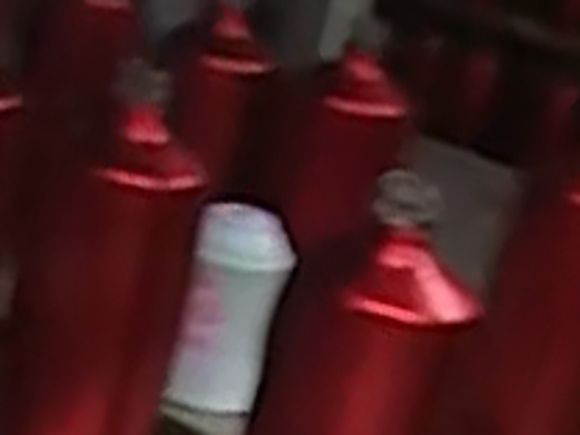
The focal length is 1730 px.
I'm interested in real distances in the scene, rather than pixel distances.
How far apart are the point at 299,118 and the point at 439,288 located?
0.31 metres

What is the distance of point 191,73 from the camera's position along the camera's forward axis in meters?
1.04

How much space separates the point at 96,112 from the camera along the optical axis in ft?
2.96

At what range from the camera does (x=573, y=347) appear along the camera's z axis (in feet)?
3.14

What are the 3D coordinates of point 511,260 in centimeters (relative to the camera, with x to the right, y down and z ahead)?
(11.9, 2.4, 95.7)

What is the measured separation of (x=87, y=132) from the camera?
35.38 inches

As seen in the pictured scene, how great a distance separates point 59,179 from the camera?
3.047ft

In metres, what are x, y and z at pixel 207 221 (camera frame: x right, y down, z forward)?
(-0.040, 0.002, 0.855)

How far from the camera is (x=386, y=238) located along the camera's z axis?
27.11 inches

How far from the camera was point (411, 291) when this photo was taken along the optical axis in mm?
696

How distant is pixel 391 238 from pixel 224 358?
0.22 metres

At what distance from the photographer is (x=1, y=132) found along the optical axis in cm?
85.9

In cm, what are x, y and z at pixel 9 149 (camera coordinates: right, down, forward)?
(-14.3, -3.5, 87.8)

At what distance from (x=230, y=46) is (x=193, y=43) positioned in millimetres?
38

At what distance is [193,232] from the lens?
32.81 inches

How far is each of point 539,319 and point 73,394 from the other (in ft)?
0.88

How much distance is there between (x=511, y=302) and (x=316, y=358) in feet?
0.91
